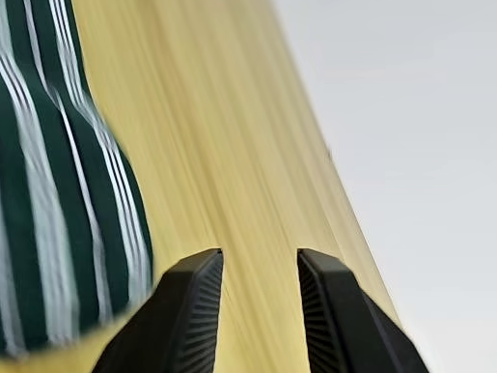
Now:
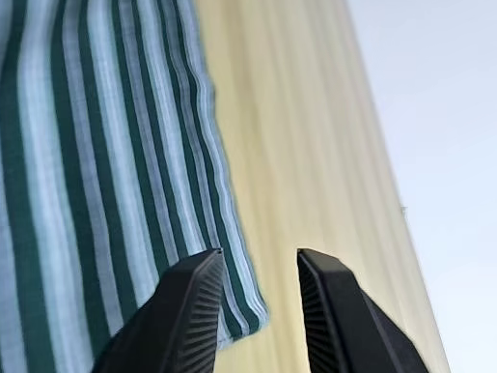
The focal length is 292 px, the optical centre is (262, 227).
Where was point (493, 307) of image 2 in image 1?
[419, 211]
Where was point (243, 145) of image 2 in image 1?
[163, 56]
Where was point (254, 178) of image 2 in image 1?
[179, 87]
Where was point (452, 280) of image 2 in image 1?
[384, 196]
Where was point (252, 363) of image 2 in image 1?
[200, 233]
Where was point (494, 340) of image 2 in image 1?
[424, 239]
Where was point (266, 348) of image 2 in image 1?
[212, 225]
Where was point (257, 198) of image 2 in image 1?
[185, 104]
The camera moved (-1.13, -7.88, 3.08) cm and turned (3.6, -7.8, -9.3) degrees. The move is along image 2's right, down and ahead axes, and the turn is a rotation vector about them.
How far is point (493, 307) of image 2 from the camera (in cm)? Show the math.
Match in image 1: (419, 211)
Lens distortion: small
Corrected for the turn = (419, 211) rotated by (-3.6, 7.8, 9.3) degrees = (474, 260)
Parallax in y = 260 - 307 = -47 px
Pixels from centre = 260 - 227 = 33 px
Depth = (focal length * move down - pixels from centre * move ahead) / parallax = (292 * (-7.88) - 33 * 3.08) / (-47) = (-2300.96 - 101.64) / (-47) = -2402.6 / (-47) = 51.1 cm
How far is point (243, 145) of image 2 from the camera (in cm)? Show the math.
Match in image 1: (163, 56)
Lens distortion: small
Corrected for the turn = (163, 56) rotated by (-3.6, 7.8, 9.3) degrees = (233, 75)
Parallax in y = 75 - 145 = -70 px
Pixels from centre = 75 - 227 = -152 px
Depth = (focal length * move down - pixels from centre * move ahead) / parallax = (292 * (-7.88) - (-152) * 3.08) / (-70) = (-2300.96 - (-468.16)) / (-70) = -1832.8 / (-70) = 26.2 cm
